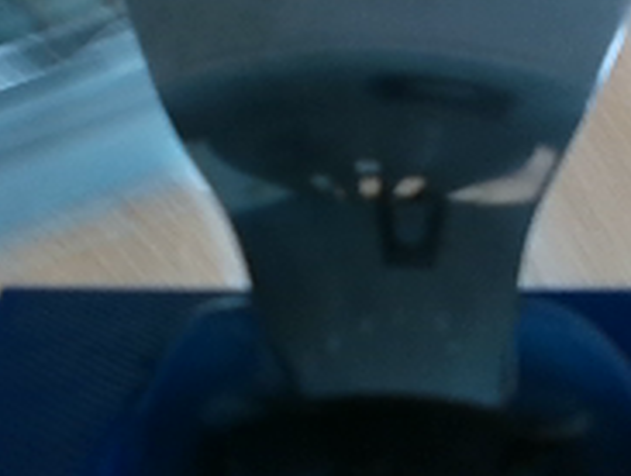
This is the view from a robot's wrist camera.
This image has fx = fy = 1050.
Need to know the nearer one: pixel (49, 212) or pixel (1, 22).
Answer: pixel (1, 22)
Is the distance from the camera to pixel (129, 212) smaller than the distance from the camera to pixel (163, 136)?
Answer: no
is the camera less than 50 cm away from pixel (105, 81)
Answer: yes
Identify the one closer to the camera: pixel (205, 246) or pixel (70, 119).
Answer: pixel (70, 119)
